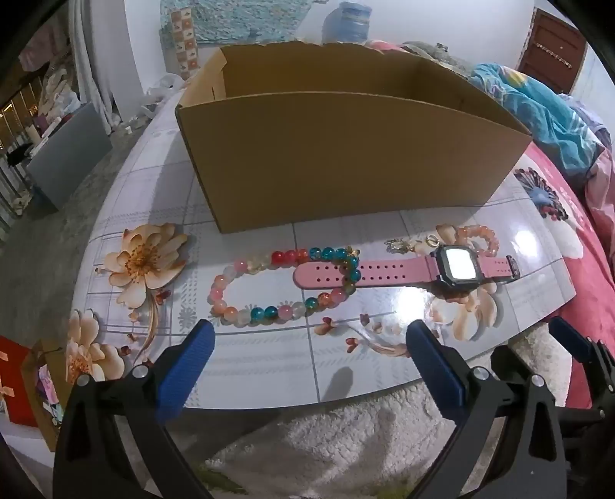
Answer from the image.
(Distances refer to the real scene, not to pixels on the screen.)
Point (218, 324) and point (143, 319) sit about 6.4 cm from each other.
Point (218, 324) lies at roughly 15.1 cm from the camera.
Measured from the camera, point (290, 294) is 16.5 cm away.
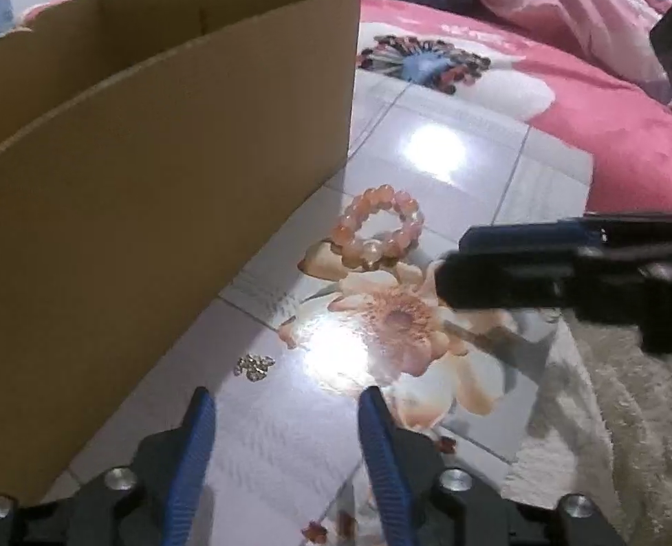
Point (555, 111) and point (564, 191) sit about 11.4 cm from each other.
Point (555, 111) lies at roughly 31.1 cm from the camera.
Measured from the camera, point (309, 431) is 14.6 cm away.
